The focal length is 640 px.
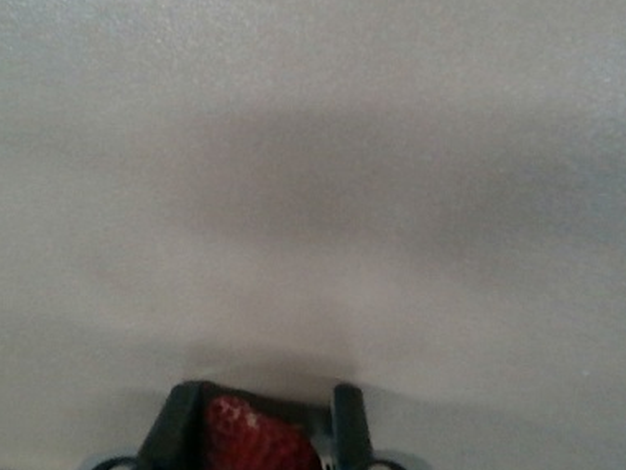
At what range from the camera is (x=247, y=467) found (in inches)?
5.50

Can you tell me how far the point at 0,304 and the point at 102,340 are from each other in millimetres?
25

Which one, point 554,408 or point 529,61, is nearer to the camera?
point 529,61

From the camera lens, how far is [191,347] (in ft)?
0.503

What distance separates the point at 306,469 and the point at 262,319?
3.4 centimetres

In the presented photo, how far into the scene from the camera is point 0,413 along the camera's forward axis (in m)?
0.159

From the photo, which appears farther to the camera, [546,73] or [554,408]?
[554,408]

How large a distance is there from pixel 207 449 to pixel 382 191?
0.070 meters

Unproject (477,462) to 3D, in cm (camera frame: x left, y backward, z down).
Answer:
(-4.1, -16.0, 5.6)

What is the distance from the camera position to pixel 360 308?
0.492 ft

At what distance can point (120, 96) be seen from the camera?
5.43 inches

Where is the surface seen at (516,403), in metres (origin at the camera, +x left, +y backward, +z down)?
(-0.049, -0.156, 0.040)

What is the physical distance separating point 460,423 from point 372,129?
7.5cm

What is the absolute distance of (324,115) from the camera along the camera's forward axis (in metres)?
0.138

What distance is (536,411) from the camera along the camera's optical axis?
0.156 m

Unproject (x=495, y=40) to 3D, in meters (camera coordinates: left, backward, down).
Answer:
(-0.039, -0.133, -0.042)

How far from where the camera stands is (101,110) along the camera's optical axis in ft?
0.456

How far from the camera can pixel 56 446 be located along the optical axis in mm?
161

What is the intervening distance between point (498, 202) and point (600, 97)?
0.103ft

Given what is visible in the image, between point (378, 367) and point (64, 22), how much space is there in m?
0.106
